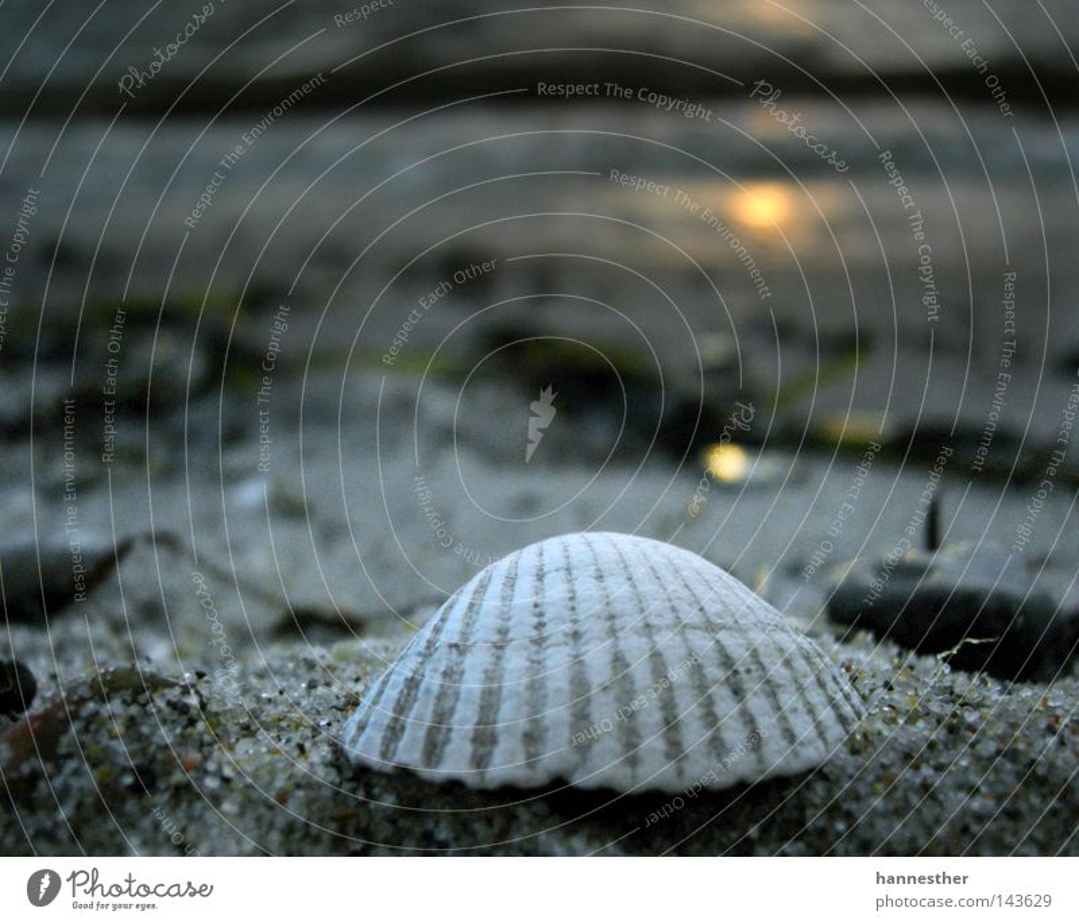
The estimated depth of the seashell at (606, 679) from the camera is 4 inches.
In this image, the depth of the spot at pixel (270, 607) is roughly 5 inches.
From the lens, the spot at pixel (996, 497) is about 5 inches away.
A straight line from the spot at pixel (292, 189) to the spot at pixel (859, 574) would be 2 inches long.
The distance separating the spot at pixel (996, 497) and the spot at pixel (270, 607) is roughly 2 inches.
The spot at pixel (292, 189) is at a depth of 5 inches.
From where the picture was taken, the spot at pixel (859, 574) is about 5 inches away.
